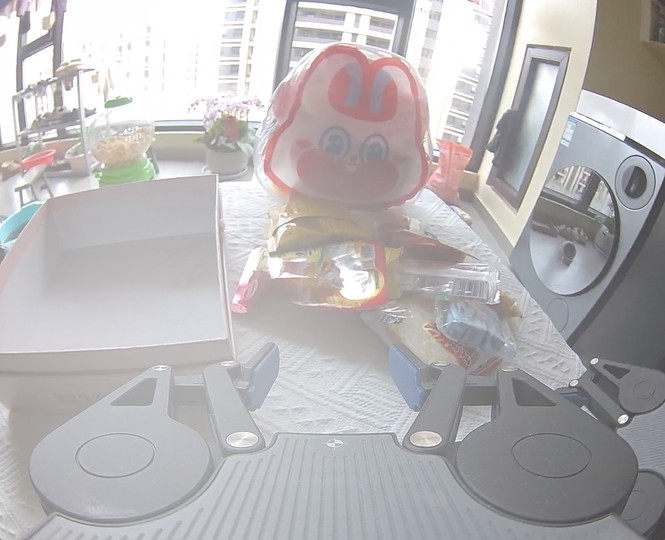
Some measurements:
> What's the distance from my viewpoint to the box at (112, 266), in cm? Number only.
23.9
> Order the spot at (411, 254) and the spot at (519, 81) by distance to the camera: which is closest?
spot at (411, 254)
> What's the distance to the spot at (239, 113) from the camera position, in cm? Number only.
146.4
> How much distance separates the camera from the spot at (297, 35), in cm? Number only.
142.7
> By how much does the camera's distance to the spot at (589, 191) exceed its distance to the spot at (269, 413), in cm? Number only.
63.4
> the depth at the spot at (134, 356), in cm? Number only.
12.0
